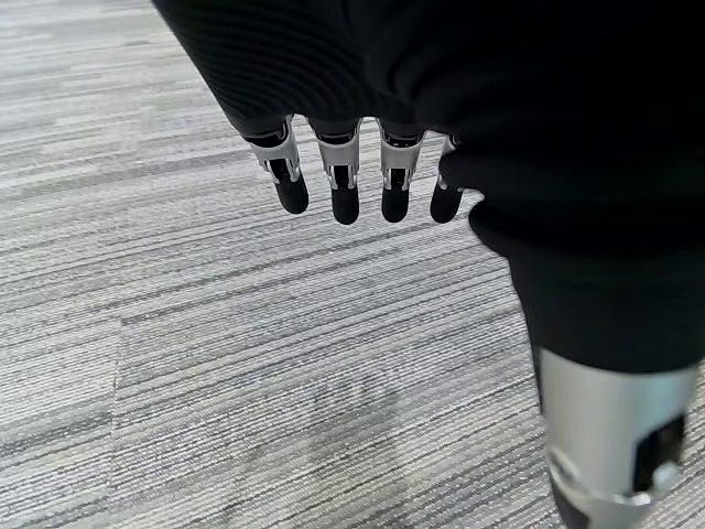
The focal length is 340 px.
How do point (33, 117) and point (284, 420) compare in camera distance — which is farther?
point (33, 117)

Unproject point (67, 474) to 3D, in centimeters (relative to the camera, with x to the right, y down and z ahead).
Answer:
(-21.9, 14.2, 25.4)

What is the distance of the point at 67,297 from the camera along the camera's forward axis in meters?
0.356

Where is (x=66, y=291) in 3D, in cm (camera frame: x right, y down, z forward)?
(-30.8, 0.7, 36.0)

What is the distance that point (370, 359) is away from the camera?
0.321 m

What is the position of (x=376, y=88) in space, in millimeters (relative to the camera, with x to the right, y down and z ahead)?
(3, -40, 70)

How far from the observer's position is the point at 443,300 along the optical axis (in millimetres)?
370

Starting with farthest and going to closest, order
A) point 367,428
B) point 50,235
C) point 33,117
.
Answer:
point 33,117 → point 50,235 → point 367,428

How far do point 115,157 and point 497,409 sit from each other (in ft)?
2.042

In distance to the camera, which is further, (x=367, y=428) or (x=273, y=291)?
(x=273, y=291)

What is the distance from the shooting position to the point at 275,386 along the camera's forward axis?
30.3 centimetres

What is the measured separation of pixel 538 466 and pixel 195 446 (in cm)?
26.7

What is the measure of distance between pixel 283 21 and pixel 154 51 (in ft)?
3.345

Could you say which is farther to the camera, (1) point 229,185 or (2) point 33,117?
(2) point 33,117

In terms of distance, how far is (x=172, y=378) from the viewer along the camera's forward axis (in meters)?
0.304

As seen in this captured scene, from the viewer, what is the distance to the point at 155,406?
0.947 feet

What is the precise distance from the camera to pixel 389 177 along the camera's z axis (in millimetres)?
169

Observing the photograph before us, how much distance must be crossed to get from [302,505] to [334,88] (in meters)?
0.265

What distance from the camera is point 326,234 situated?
17.12 inches

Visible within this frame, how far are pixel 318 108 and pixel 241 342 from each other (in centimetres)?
28.1

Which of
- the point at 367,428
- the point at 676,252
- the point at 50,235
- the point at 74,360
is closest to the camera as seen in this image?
the point at 676,252

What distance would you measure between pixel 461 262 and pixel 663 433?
34.9 centimetres

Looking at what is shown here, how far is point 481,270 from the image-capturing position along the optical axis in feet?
1.311
